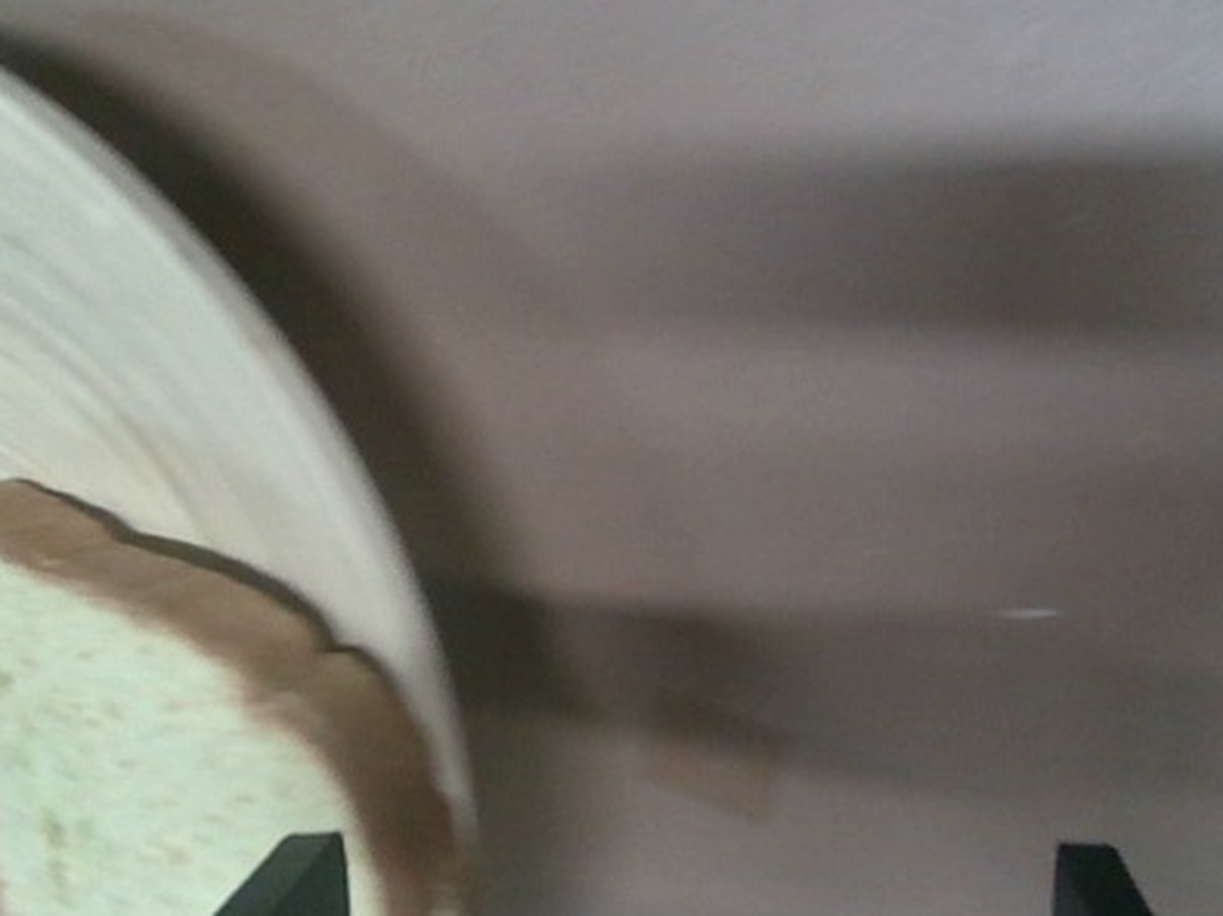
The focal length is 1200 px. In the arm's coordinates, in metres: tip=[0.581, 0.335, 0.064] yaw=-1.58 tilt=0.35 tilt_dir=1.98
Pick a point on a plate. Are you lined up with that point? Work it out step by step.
Plate: pixel (10, 314)
Going straight down, the gripper lands at: (842, 665)
Gap right in the picture ≈ -0.176 m
Gap up in the picture ≈ 0.062 m
Picture right, in the arm's axes = (cos(yaw), sin(yaw)) = (cos(-1.58), sin(-1.58)) = (-0.009, -1.000)
Picture up, in the arm's axes = (-sin(yaw), cos(yaw)) = (1.000, -0.009)
Move = gap right · picture right + gap up · picture up = -0.176 · (-0.009, -1.000) + 0.062 · (1.000, -0.009) = (0.064, 0.175) m
New position = tip + move = (0.581, 0.335) + (0.064, 0.175) = (0.645, 0.510) m
Distance to move = √(0.064² + 0.175²) = 0.186 m
Lined up (within 0.02 m)? 0.186 ≥ 0.02, so no
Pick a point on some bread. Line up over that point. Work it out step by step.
Bread: pixel (168, 716)
Going straight down, the gripper lands at: (842, 665)
Gap right in the picture ≈ -0.120 m
Gap up in the picture ≈ -0.008 m
Picture right, in the arm's axes = (cos(yaw), sin(yaw)) = (cos(-1.58), sin(-1.58)) = (-0.009, -1.000)
Picture up, in the arm's axes = (-sin(yaw), cos(yaw)) = (1.000, -0.009)
Move = gap right · picture right + gap up · picture up = -0.120 · (-0.009, -1.000) + (-0.008) · (1.000, -0.009) = (-0.007, 0.120) m
New position = tip + move = (0.581, 0.335) + (-0.007, 0.120) = (0.574, 0.455) m
Distance to move = √((-0.007)² + 0.120²) = 0.120 m
Lined up before the move (within 0.02 m)? 0.120 ≥ 0.02, so no
